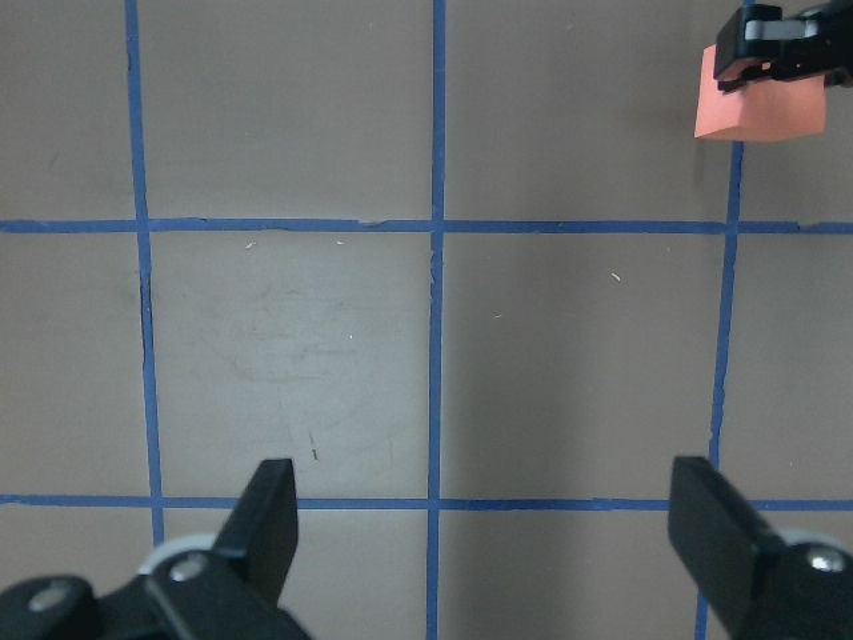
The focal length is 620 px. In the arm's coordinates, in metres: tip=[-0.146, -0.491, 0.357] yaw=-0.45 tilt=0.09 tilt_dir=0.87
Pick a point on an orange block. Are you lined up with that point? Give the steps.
Orange block: at (765, 112)
Where the gripper would land: (451, 313)
Error right in the picture ~ 0.198 m
Error up in the picture ~ 0.137 m
Picture right, in the arm's axes = (cos(yaw), sin(yaw)) = (cos(-0.45), sin(-0.45)) = (0.900, -0.435)
Picture up, in the arm's axes = (-sin(yaw), cos(yaw)) = (0.435, 0.900)
Move = error right * picture right + error up * picture up = 0.198 * (0.900, -0.435) + 0.137 * (0.435, 0.900) = (0.238, 0.037) m
Goal = tip + move = (-0.146, -0.491) + (0.238, 0.037) = (0.092, -0.454) m
Length of the move = sqrt(0.238**2 + 0.037**2) = 0.241 m
Lined up (within 0.02 m)? 0.241 >= 0.02, so no
